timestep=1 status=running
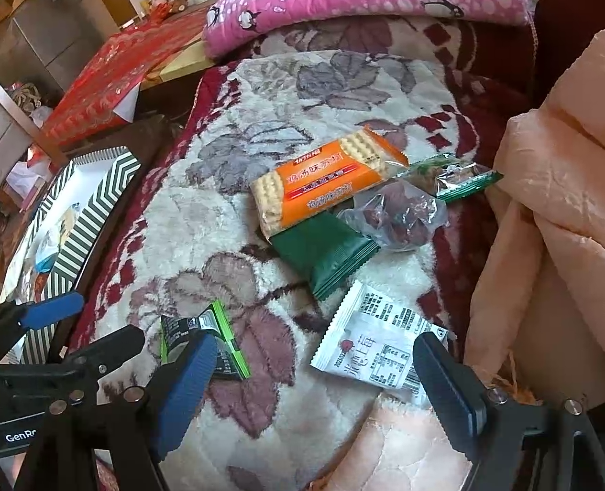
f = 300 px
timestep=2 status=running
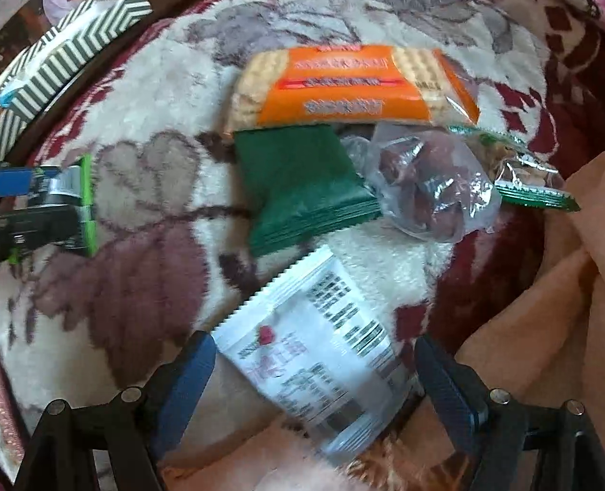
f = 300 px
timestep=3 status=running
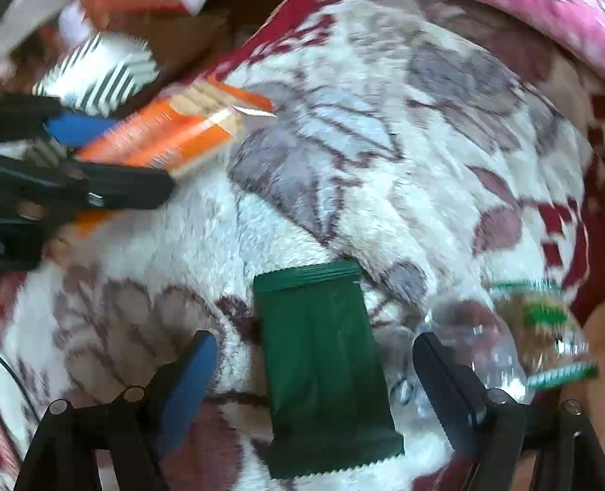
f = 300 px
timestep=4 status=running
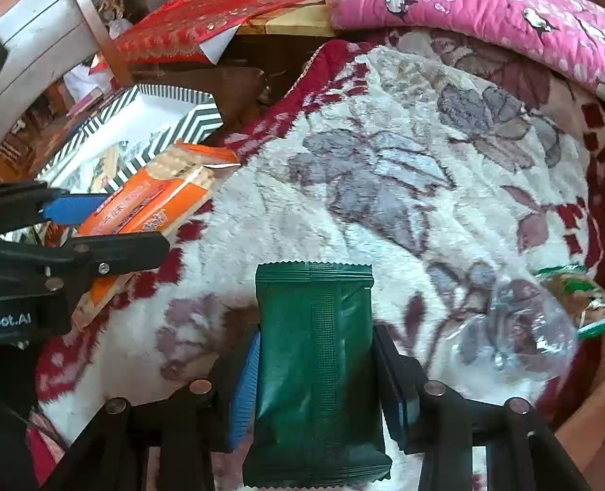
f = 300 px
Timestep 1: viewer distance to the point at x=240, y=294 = 22 cm
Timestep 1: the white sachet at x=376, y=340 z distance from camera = 17 cm
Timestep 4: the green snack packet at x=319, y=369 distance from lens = 11 cm
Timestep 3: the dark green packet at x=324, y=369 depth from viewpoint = 11 cm
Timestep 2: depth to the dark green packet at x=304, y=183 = 12 cm
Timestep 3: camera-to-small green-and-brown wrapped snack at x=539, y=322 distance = 11 cm
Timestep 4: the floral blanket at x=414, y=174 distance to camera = 22 cm
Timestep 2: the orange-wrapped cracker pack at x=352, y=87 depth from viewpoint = 12 cm
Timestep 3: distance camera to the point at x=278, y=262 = 15 cm
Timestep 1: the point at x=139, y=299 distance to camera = 25 cm
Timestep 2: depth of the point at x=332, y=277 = 12 cm
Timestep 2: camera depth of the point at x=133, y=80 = 19 cm
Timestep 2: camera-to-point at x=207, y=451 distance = 12 cm
